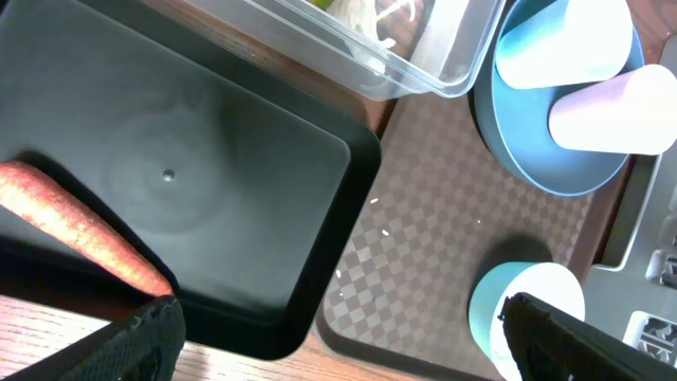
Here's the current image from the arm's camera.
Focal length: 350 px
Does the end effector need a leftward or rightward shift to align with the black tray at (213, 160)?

Left.

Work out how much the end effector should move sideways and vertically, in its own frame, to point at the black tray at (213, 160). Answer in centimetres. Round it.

Left: 10 cm, then down: 2 cm.

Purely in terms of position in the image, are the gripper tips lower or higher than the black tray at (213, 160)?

Lower.

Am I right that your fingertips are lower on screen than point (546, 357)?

No.

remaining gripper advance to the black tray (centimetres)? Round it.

Roughly 17 cm.

